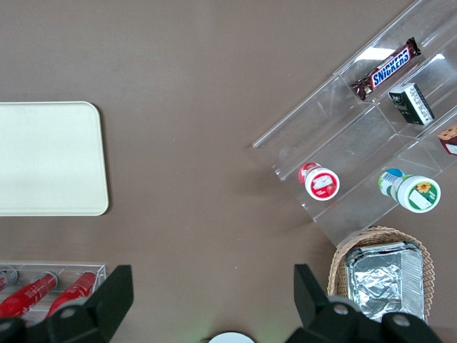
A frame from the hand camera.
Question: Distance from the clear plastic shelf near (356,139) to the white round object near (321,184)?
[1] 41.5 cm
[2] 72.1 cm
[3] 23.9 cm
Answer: [3]

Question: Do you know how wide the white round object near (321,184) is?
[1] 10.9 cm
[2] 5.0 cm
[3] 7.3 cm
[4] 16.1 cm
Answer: [2]

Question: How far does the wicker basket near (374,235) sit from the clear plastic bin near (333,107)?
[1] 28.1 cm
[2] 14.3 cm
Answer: [1]

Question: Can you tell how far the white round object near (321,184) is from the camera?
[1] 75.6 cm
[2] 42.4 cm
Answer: [2]

